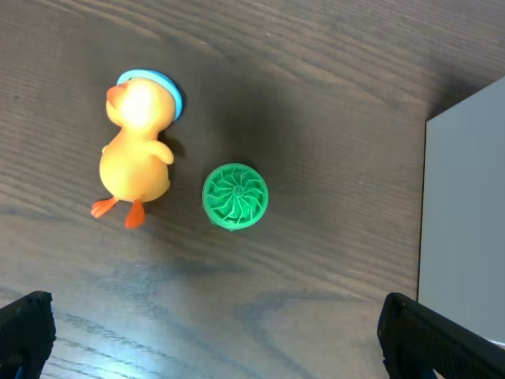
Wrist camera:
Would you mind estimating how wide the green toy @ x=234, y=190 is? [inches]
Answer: 2.0 inches.
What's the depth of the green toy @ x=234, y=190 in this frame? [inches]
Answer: 10.3 inches.
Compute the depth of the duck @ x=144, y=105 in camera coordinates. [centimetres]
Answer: 25.3 centimetres.
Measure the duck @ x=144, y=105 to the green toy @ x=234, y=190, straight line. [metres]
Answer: 0.092 metres.
